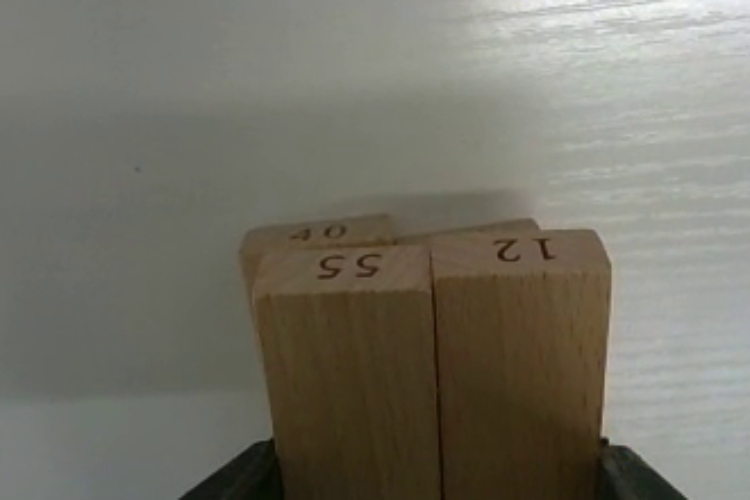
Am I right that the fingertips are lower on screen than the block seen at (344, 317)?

Yes.

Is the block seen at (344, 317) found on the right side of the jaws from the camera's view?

No.

